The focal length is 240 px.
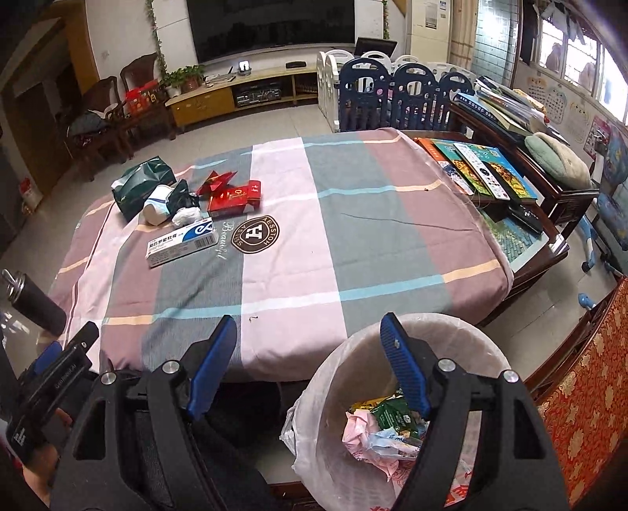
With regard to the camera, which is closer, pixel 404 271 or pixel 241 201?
pixel 404 271

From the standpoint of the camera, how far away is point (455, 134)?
66.5 centimetres

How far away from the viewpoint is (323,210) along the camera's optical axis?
41.9 cm

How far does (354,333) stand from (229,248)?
0.237m

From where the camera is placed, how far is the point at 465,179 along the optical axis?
0.432 meters

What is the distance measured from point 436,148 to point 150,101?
2.542 metres

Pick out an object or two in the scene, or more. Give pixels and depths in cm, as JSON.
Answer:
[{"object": "pale tiled floor", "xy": [274, 122], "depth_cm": 188.4}]

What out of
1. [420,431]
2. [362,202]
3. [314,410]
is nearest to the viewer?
[314,410]

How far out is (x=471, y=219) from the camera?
377 millimetres

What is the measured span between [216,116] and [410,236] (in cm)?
250.6

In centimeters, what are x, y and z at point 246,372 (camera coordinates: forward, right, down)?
(27.6, -8.3, 14.9)

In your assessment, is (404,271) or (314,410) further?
(404,271)

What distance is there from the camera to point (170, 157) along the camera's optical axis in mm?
1718

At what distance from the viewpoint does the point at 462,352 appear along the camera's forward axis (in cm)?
26.9

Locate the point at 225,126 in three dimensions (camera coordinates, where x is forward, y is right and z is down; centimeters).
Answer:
(194.1, -80.3, -121.1)

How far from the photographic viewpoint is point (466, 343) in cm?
26.1

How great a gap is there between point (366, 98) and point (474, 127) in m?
1.001

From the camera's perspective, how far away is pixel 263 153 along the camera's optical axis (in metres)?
0.561
